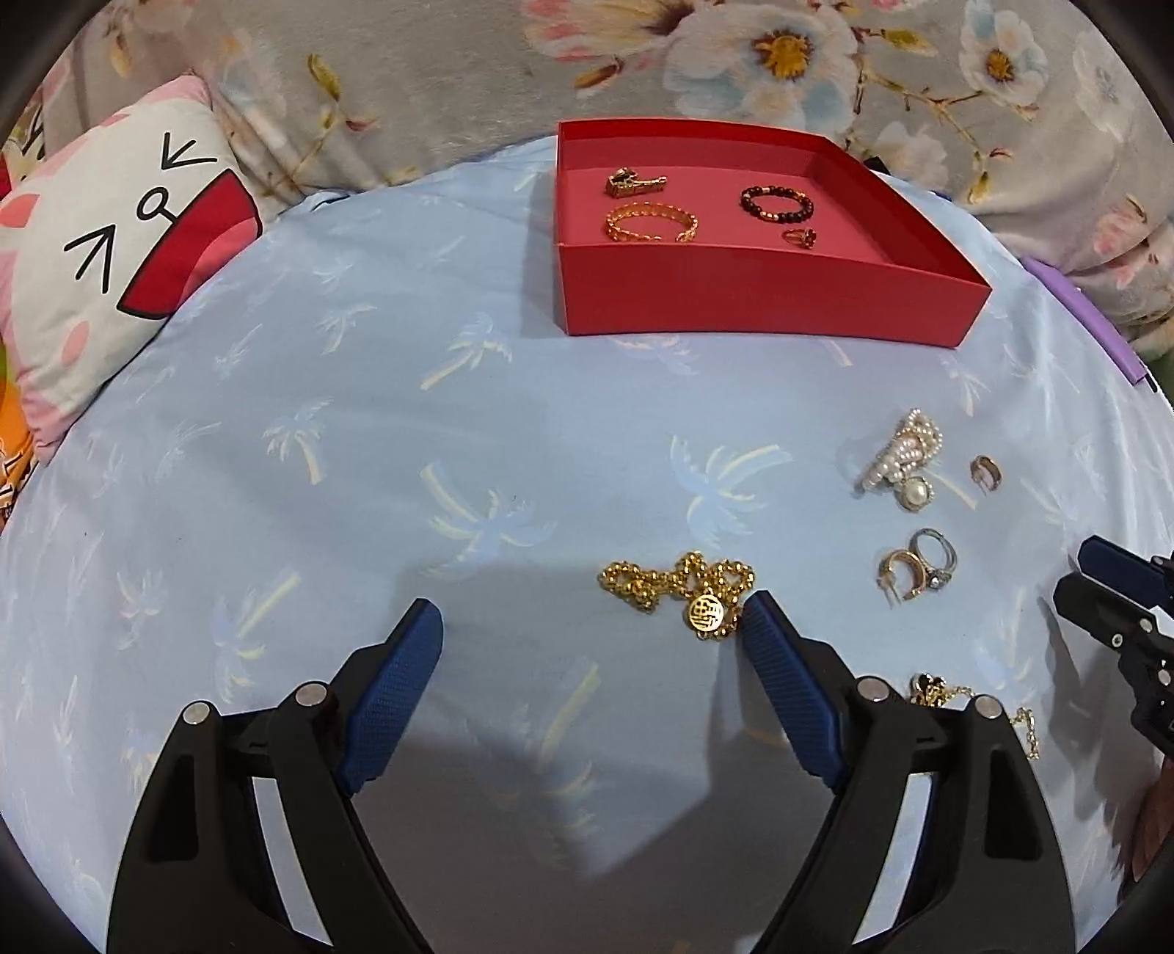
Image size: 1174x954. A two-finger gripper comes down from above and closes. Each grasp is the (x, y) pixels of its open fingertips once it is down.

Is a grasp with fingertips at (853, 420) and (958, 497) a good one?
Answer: Yes

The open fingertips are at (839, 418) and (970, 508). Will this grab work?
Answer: Yes

